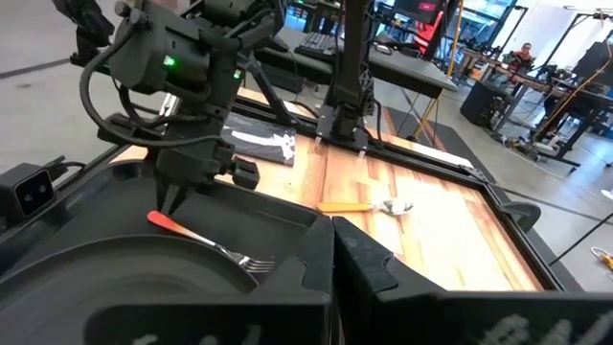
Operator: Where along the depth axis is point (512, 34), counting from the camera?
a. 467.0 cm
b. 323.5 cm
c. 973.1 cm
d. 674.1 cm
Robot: a.
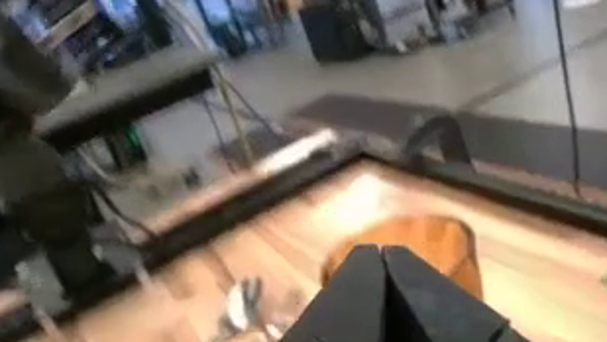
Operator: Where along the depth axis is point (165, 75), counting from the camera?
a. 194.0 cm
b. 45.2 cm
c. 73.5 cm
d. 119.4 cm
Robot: d.
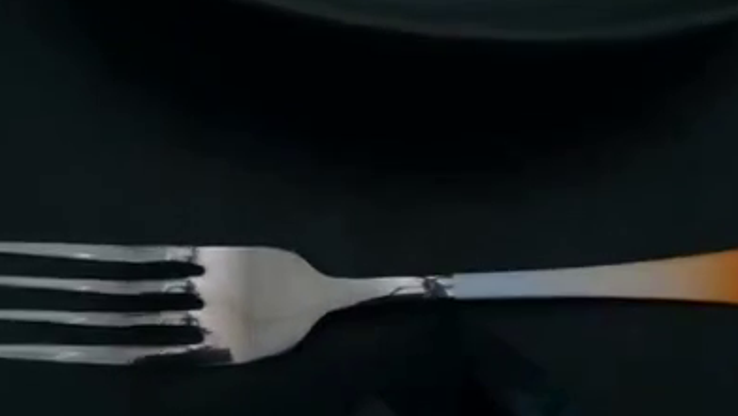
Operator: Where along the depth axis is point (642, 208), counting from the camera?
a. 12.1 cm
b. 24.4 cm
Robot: a.
